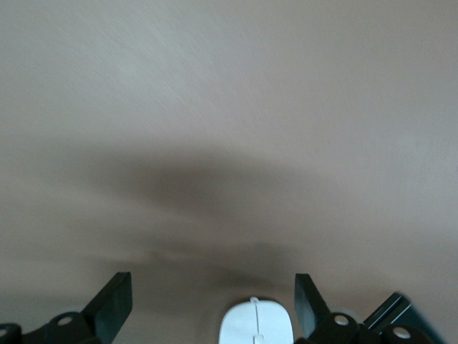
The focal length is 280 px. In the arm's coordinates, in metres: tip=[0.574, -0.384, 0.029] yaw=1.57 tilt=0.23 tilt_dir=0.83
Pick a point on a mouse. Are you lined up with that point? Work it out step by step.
Mouse: pixel (255, 322)
Going straight down, the gripper lands at: (207, 248)
Offset right in the image: about 0.034 m
Offset up in the image: about -0.062 m
Image right, in the arm's axes = (cos(yaw), sin(yaw)) = (cos(1.57), sin(1.57)) = (0.001, 1.000)
Image up, in the arm's axes = (-sin(yaw), cos(yaw)) = (-1.000, 0.001)
Move = offset right * image right + offset up * image up = 0.034 * (0.001, 1.000) + (-0.062) * (-1.000, 0.001) = (0.062, 0.034) m
New position = tip + move = (0.574, -0.384) + (0.062, 0.034) = (0.636, -0.350) m
Distance to move = sqrt(0.062^2 + 0.034^2) = 0.071 m
Lined up (within 0.02 m)? 0.071 >= 0.02, so no
